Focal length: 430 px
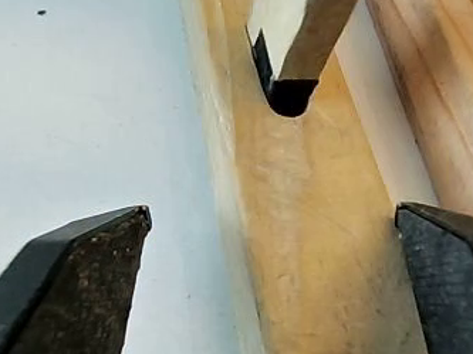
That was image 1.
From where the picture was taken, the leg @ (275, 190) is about 3.8 inches away.
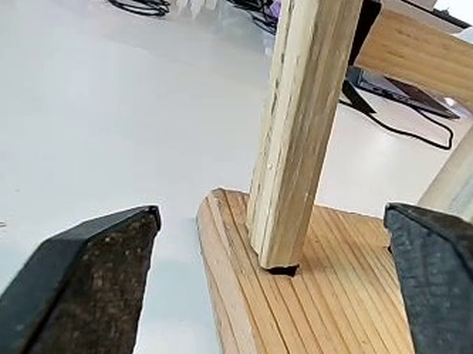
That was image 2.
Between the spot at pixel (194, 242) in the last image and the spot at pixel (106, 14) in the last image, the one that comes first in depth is the spot at pixel (194, 242) in the last image.
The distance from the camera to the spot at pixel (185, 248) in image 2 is 8.9 inches.
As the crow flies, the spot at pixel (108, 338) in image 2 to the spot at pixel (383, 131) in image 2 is 22.3 inches.
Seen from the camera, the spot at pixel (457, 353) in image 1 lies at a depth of 2.8 inches.
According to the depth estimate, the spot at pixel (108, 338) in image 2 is 3.0 inches from the camera.
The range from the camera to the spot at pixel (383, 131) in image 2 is 23.1 inches.
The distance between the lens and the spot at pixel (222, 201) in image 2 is 9.1 inches.
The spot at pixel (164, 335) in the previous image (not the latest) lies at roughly 4.0 inches from the camera.
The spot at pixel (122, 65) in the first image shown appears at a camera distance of 5.4 inches.
